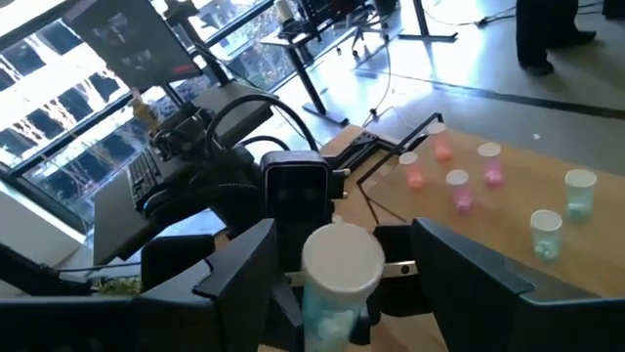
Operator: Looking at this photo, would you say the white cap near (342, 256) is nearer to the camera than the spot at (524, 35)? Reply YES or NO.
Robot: YES.
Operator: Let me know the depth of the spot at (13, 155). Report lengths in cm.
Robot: 299.6
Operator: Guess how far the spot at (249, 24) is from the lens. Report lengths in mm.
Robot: 3563
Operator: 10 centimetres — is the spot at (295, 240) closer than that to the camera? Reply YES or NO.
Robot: NO.
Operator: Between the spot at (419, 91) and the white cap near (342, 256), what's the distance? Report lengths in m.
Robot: 2.709
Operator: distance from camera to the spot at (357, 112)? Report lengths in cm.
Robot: 276.5
